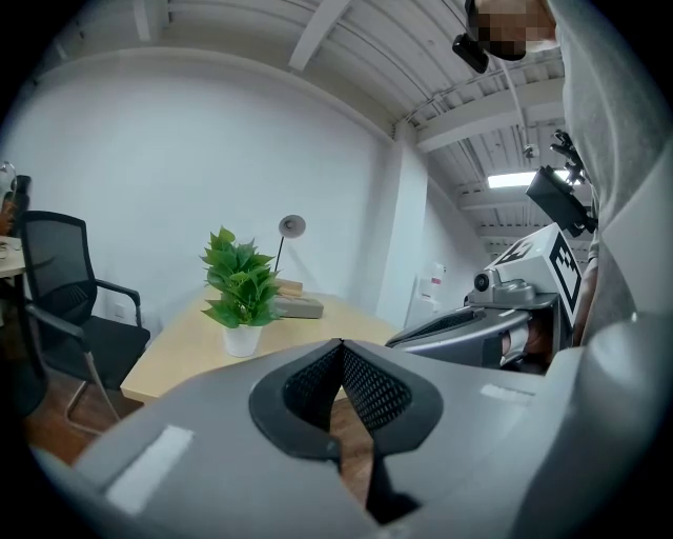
Along the viewing direction, how far away is the spot at pixel 376,231, in metres? Return JSON.
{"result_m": 1.51}

which is deeper the spot at pixel 369,236 or the spot at pixel 358,385
Return JSON.
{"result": "spot at pixel 369,236"}

How far from the spot at pixel 380,173 is the spot at pixel 369,236, in metres? Return JSON.
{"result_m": 0.73}

Which one's further back, the spot at pixel 380,173 or the spot at pixel 307,165? Return JSON.
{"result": "spot at pixel 380,173"}

Quick one: depth of the spot at pixel 355,253, in metres? Return JSON.
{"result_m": 1.46}

